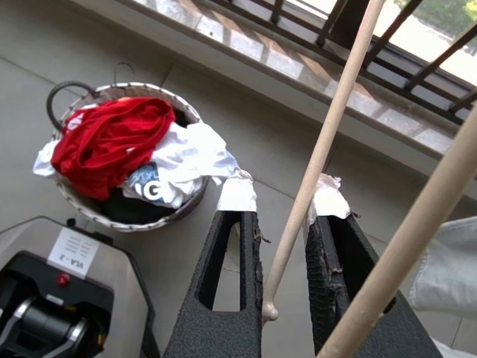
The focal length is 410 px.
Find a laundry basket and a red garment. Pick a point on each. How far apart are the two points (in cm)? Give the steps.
Laundry basket: at (134, 89), depth: about 101.2 cm
Red garment: at (106, 146), depth: about 90.2 cm
Difference in the image plane: about 15.7 cm
Depth difference = 101.2 - 90.2 = 11.0 cm
Straight-line distance = sqrt(difference in the image plane^2 + depth difference^2) = sqrt(15.7^2 + 11.0^2) = 19.2 cm
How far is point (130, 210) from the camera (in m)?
0.984
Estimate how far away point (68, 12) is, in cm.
136.8
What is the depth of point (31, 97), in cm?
132.8
